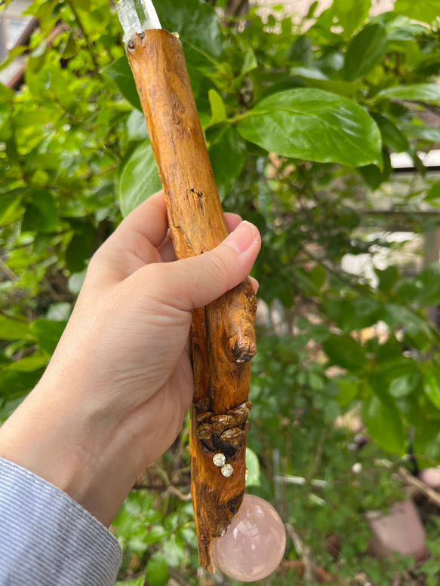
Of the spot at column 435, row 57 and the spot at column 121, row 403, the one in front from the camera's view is the spot at column 121, row 403.
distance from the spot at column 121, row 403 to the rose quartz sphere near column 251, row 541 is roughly 11.4 centimetres
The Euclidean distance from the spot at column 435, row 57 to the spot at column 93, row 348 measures 35.9 centimetres.
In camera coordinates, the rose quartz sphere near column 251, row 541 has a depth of 29.9 centimetres.
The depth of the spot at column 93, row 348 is 29.6 centimetres.
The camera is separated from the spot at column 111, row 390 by 29.9 centimetres.
